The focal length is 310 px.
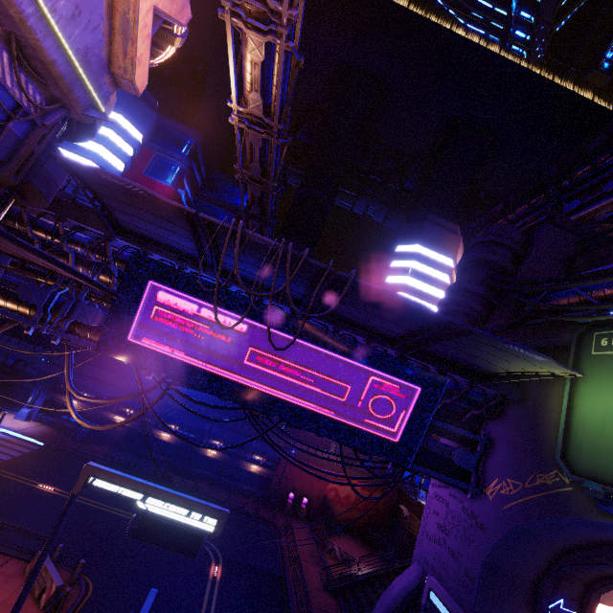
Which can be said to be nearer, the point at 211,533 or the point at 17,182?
the point at 17,182

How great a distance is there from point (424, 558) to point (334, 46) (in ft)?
240

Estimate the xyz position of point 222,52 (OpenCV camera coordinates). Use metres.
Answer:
(-16.25, -49.31, 59.44)

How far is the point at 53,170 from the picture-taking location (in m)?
9.01

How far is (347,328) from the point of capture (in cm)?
1306

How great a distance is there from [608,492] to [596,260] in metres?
12.6

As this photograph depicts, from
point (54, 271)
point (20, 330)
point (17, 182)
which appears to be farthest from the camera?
point (20, 330)

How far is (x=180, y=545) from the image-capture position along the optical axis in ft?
34.9

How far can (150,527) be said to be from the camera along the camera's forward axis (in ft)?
34.8

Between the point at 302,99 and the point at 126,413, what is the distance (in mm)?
70673

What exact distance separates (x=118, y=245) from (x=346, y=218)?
6735 cm

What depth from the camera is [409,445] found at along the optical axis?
13.3m

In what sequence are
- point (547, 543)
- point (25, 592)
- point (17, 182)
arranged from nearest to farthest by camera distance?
point (17, 182), point (25, 592), point (547, 543)

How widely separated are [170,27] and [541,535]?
76.9 feet

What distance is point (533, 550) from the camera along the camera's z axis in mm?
12352

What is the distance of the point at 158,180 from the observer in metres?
42.1

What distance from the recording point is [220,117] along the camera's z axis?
207 feet

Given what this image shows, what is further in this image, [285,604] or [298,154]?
[298,154]

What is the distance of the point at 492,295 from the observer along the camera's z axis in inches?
637

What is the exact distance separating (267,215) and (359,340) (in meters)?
14.5

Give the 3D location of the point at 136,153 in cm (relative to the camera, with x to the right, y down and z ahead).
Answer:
(-2335, -2098, 4209)

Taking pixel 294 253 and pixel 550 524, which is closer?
pixel 294 253

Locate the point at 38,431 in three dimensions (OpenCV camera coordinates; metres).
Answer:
(-25.23, 11.78, 28.89)
